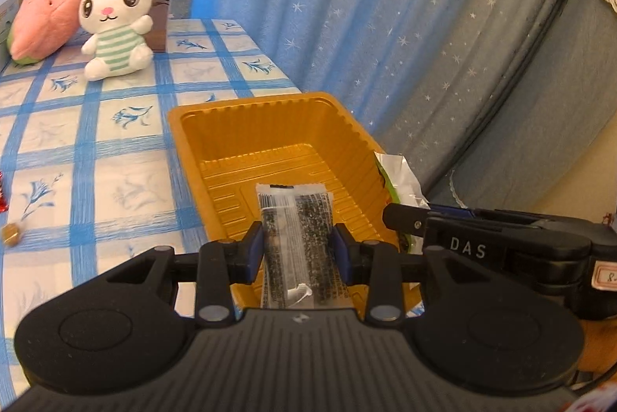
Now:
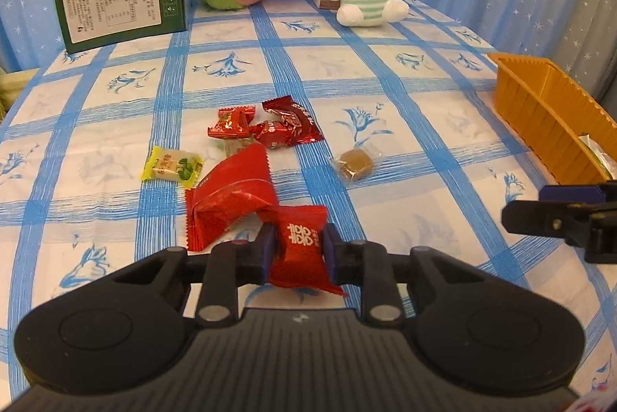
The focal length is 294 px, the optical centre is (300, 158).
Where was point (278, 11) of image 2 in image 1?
[62, 63]
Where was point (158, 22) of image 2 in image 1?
out of view
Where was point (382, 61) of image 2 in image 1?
[97, 121]
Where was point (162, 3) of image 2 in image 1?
out of view
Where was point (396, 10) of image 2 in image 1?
[135, 58]
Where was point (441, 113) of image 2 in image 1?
[115, 181]
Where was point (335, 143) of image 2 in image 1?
[11, 214]
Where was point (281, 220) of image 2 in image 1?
out of view
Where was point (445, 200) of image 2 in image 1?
[63, 274]
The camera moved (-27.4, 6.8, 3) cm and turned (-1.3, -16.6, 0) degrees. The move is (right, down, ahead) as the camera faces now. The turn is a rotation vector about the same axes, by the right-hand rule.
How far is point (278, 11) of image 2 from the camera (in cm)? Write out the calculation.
Match in image 1: (62, 63)
Lens distortion: too large to triangulate
Depth by eye ~ 45.6 cm
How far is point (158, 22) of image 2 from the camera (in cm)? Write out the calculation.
Match in image 1: out of view, so can't triangulate
Depth by eye ~ 35.8 cm
